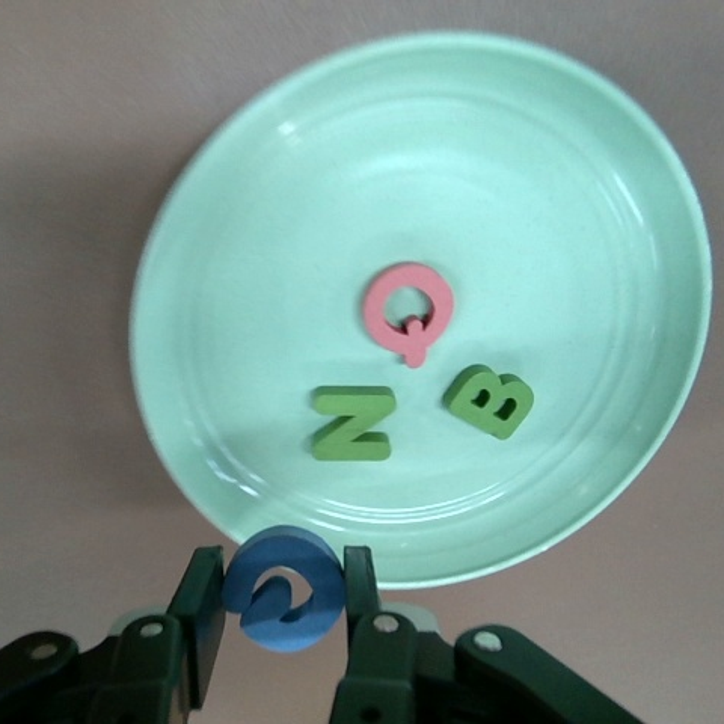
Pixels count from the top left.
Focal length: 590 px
The breadth of the round blue letter is about 1.2 inches.
Of the round blue letter and the pale green plate, the one farther from the camera is the pale green plate.
